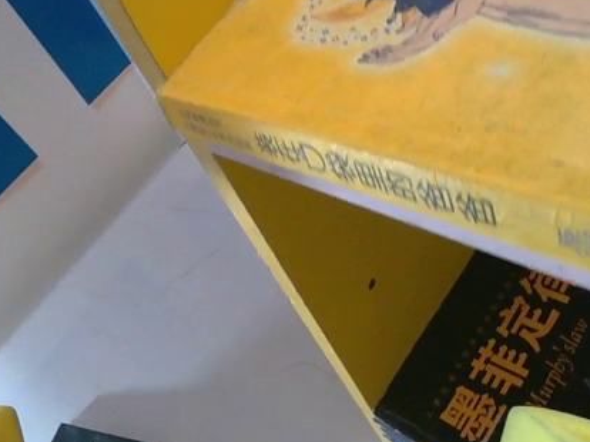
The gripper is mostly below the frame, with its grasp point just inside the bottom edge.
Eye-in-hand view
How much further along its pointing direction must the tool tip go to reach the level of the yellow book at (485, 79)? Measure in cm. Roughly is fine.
4 centimetres along the approach axis.
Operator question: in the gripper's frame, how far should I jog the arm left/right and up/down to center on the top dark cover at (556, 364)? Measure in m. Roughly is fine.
Go 0.16 metres right and 0.12 metres down.
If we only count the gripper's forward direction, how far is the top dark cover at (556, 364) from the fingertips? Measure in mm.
It's 163 millimetres.
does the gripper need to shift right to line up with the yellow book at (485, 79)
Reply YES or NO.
YES.
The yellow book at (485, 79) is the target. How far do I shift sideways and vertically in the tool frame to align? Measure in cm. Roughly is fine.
Go 4 centimetres right and 5 centimetres up.
